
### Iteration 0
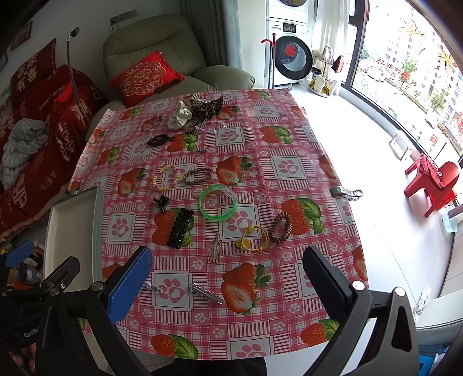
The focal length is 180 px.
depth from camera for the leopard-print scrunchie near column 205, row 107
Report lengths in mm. 492 mm
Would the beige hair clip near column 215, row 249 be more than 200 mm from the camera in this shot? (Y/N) Y
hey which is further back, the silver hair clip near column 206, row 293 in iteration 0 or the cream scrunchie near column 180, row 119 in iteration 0 The cream scrunchie
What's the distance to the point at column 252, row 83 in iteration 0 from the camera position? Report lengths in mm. 836 mm

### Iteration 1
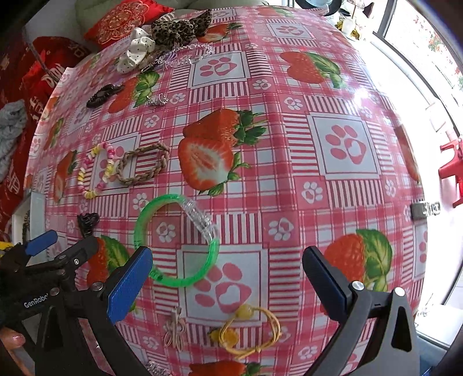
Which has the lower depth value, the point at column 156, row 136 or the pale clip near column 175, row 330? The pale clip near column 175, row 330
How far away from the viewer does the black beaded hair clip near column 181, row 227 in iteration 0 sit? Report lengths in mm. 325 mm
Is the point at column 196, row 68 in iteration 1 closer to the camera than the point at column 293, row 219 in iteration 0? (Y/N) Y

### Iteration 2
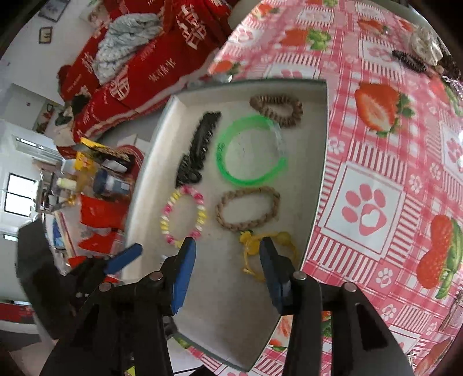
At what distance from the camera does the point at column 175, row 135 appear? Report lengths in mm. 247 mm
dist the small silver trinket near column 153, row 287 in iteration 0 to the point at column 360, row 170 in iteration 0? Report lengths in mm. 1514 mm
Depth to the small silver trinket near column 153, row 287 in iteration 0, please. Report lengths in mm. 271 mm
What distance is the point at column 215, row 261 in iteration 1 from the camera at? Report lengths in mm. 133 mm
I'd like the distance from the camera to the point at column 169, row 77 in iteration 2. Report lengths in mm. 863 mm
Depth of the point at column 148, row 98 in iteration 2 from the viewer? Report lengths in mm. 1030 mm
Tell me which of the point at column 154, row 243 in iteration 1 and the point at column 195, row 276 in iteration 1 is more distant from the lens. The point at column 154, row 243 in iteration 1
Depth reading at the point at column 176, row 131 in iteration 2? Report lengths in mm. 247 mm
